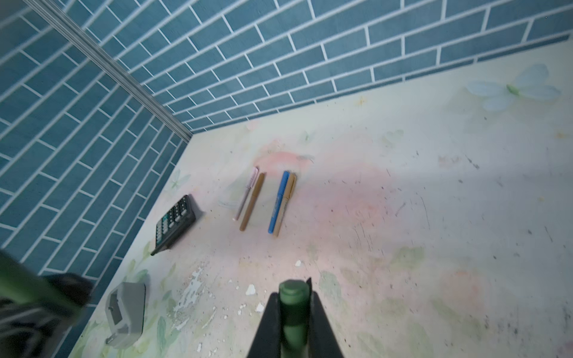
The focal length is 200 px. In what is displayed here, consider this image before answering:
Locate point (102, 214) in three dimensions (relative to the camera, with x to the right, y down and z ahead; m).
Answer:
(-0.567, 0.076, 0.604)

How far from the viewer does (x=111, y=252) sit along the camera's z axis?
0.619 meters

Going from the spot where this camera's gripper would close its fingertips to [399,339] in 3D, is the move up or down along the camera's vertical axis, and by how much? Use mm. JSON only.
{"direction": "down", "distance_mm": 124}

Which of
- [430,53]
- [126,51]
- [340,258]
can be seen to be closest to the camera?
[340,258]

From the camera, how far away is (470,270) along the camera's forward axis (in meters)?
0.251

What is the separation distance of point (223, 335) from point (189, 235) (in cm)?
25.3

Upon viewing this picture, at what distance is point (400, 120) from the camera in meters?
0.407

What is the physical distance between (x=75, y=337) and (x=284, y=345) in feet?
2.624

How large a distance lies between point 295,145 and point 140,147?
22.39 inches

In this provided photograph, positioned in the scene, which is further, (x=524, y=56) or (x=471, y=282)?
(x=524, y=56)

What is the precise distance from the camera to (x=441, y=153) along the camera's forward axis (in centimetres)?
33.9

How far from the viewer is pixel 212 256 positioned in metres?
0.448

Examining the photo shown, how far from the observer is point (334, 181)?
404 mm

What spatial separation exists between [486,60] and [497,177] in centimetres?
25.9

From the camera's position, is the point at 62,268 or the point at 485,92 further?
the point at 62,268

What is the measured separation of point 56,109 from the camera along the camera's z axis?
530 mm

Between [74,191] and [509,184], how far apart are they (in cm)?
93.9

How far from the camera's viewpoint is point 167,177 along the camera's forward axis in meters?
0.775

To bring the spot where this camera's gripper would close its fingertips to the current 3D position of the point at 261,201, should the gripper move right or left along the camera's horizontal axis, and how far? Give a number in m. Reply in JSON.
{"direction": "left", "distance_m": 0.068}

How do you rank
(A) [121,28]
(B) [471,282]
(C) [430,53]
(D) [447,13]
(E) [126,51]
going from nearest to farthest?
(B) [471,282] < (D) [447,13] < (C) [430,53] < (A) [121,28] < (E) [126,51]

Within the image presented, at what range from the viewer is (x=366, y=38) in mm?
412

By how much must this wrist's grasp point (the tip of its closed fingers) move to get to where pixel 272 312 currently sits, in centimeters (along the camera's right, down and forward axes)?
(-0.6, -0.5, -1.5)

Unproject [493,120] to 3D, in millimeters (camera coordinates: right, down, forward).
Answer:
(329, -103, 329)

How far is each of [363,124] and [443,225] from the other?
24.4 centimetres

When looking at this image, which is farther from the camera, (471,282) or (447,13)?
(447,13)

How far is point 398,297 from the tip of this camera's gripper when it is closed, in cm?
24.2

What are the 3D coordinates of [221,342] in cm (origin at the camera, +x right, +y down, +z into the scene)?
(-12.0, 24.7, 34.4)
